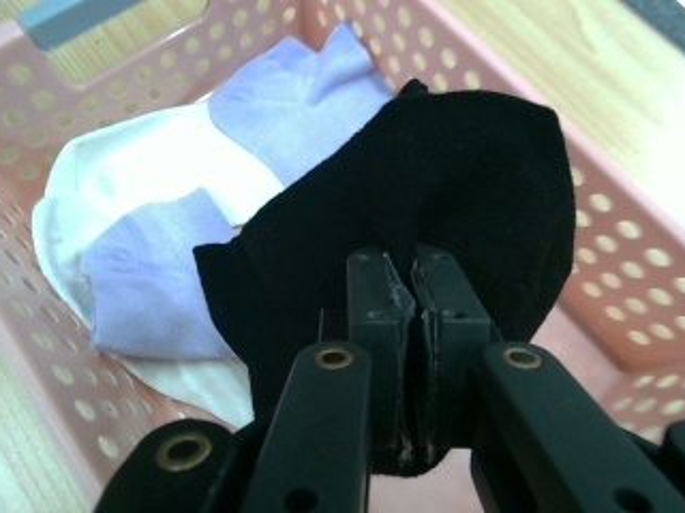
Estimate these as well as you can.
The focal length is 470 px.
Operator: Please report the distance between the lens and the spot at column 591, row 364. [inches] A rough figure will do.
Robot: 9 inches.
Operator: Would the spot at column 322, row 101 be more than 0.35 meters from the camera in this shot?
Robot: No.
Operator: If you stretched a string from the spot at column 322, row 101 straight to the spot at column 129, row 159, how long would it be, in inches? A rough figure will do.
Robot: 4 inches.
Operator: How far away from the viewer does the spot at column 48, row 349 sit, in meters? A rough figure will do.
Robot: 0.17 meters.
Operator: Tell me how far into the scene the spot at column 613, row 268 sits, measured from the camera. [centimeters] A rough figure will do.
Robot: 20 centimeters.
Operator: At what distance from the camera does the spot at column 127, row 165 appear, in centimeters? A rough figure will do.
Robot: 26 centimeters.
